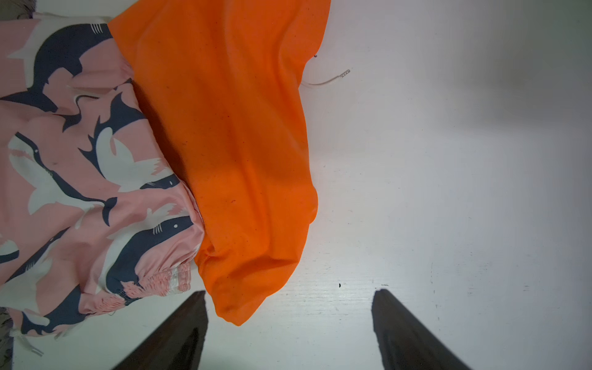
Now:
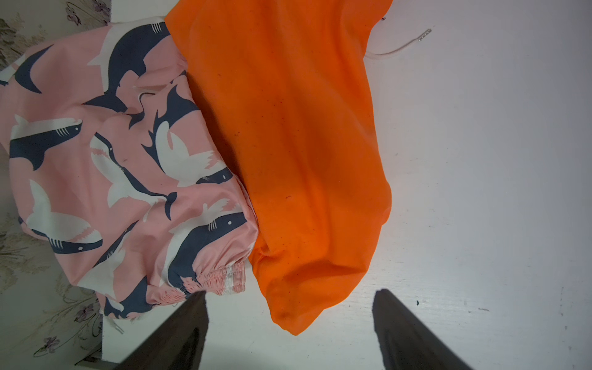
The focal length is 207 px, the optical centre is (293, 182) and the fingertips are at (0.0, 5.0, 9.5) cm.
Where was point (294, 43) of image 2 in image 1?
[239, 69]
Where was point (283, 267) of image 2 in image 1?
[228, 265]
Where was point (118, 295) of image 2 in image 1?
[43, 308]
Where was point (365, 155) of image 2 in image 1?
[297, 166]
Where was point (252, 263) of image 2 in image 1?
[198, 264]
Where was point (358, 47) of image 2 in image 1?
[294, 77]
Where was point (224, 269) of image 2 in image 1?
[169, 270]
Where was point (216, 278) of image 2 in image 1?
[161, 280]
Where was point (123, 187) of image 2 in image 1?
[50, 192]
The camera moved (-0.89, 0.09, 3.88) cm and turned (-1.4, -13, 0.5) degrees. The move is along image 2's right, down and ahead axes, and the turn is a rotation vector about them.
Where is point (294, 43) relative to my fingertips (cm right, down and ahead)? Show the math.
Match in image 1: (239, 69)
Lens distortion: small
With the camera's turn undone = (239, 69) rotated by (1.4, 13, -0.5) degrees = (286, 66)
Disparity in y = 66 − 43 = 23 px
Pixels from centre = 66 − 182 = -116 px
Depth = (focal length × move down − pixels from centre × move ahead) ÷ disparity = (207 × 0.09 − (-116) × 3.88) ÷ 23 = (18.63 − (-450.08)) ÷ 23 = 468.71 ÷ 23 = 20.4 cm
Right of the camera ≈ 0.1 cm
Down from the camera ≈ -12.8 cm
Offset = (right, down, depth) − fingertips = (0.1, -12.8, 20.4) − (0.0, 5.0, 9.5) = (0.1, -17.8, 10.9) cm
Between the fingers? no
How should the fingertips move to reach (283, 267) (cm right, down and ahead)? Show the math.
Match in image 1: (228, 265)
Lens distortion: small
With the camera's turn undone = (228, 265) rotated by (1.4, 13, -0.5) degrees = (278, 256)
Disparity in y = 256 − 267 = -11 px
Pixels from centre = 256 − 182 = 74 px
Depth = (focal length × move down − pixels from centre × move ahead) ÷ disparity = (207 × 0.09 − 74 × 3.88) ÷ (-11) = (18.63 − 287.12) ÷ (-11) = -268.49 ÷ (-11) = 24.4 cm
Right of the camera ≈ -1.2 cm
Down from the camera ≈ 9.3 cm
Offset = (right, down, depth) − fingertips = (-1.2, 9.3, 24.4) − (0.0, 5.0, 9.5) = (-1.2, 4.3, 14.9) cm
Between the fingers? no
